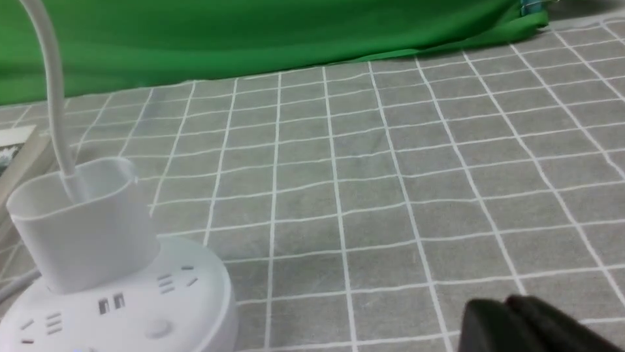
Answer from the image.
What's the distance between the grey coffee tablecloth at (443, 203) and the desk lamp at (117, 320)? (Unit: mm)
Somewhere around 230 mm.
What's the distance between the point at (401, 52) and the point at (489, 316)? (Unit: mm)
Somewhere around 565 mm.
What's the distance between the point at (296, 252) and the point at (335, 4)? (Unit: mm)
Somewhere around 336 mm.
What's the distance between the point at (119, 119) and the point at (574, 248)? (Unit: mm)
Somewhere around 442 mm.
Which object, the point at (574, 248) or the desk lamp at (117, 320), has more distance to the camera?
It's the point at (574, 248).
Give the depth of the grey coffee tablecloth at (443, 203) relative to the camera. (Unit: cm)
Its depth is about 42 cm.
